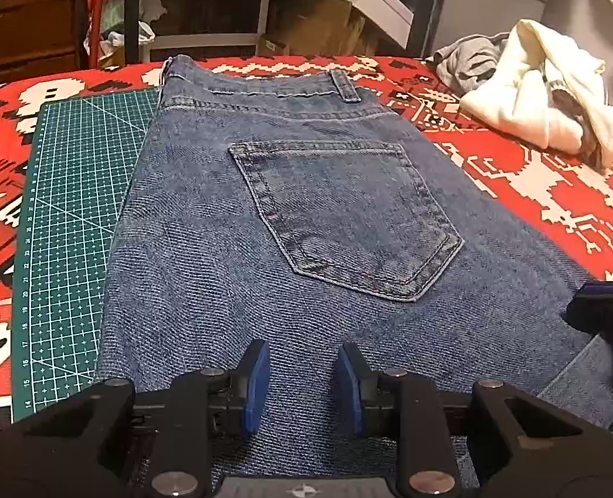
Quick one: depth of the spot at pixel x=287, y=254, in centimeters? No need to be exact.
Approximately 20 centimeters
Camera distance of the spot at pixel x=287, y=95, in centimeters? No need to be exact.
Approximately 33 centimeters
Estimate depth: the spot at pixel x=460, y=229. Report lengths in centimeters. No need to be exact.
Approximately 24 centimeters
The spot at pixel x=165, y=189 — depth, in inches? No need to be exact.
Approximately 8 inches
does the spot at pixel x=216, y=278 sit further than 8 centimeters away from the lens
Yes
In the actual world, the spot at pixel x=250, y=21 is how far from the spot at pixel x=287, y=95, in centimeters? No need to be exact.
Approximately 131 centimeters
